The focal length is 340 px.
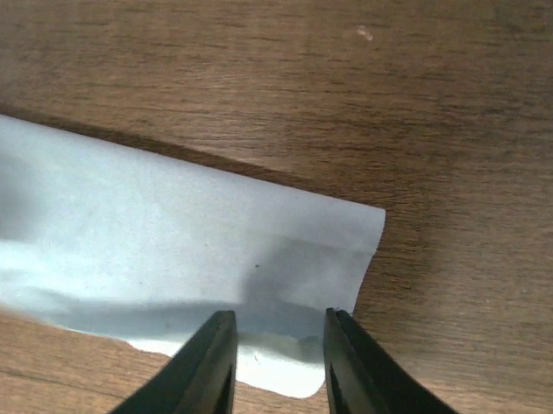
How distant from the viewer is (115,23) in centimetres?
9.2

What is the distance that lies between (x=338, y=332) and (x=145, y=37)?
0.091 meters

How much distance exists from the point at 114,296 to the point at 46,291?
2.7cm

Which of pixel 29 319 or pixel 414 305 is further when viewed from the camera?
pixel 29 319

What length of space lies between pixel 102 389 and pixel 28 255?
5.7 centimetres

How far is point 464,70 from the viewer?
0.261 feet

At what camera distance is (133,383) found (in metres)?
0.123

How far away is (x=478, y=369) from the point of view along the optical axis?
0.098 m

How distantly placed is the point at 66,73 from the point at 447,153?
0.352 ft

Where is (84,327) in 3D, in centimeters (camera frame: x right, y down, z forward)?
(-6.8, 4.3, 11.9)

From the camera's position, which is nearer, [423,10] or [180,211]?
[423,10]

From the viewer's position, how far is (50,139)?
10.3 centimetres

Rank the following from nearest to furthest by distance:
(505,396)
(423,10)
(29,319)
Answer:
(423,10) < (505,396) < (29,319)

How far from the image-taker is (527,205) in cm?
8.4

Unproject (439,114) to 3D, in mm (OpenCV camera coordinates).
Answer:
(40, -23, 83)

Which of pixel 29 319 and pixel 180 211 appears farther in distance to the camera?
pixel 29 319

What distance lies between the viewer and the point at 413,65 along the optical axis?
0.081 meters

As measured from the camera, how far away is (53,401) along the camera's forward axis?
13.3 centimetres

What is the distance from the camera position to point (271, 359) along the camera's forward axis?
0.106 meters

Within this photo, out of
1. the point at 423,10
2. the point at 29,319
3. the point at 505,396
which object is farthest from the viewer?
the point at 29,319

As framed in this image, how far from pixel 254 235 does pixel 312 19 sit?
58 millimetres

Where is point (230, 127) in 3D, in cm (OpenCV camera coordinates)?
(-1.3, -2.2, 9.3)
